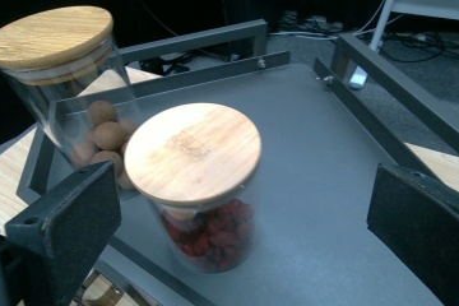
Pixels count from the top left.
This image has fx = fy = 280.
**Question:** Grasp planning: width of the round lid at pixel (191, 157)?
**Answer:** About 6.5 cm across.

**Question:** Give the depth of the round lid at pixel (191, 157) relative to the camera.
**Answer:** 13.1 cm.

